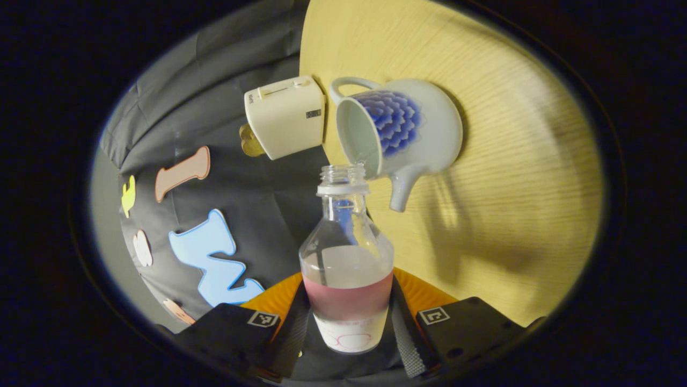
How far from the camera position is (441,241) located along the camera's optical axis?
0.625 ft

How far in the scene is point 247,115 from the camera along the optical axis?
26.4cm

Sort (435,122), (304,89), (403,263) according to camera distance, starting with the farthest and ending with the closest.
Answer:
(403,263), (304,89), (435,122)

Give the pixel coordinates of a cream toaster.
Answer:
[284,123]

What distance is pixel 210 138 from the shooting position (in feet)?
1.55

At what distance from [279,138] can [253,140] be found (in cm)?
7.0

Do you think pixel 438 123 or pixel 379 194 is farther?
pixel 379 194

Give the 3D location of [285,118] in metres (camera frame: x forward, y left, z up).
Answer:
(0.307, 0.119, 0.182)

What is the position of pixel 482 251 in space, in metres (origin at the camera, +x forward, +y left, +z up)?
(0.126, -0.145, -0.066)

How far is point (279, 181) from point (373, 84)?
45.2 cm

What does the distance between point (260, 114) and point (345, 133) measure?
24.5 cm

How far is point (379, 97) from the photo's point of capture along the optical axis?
83 millimetres

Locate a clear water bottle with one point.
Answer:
[346, 252]

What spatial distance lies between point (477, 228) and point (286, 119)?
1.239ft

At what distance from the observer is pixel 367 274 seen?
8.8 centimetres

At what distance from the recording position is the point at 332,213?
0.335ft

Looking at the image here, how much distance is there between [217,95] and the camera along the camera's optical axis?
476 millimetres

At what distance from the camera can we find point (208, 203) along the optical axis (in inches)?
17.15

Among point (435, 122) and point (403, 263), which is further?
point (403, 263)
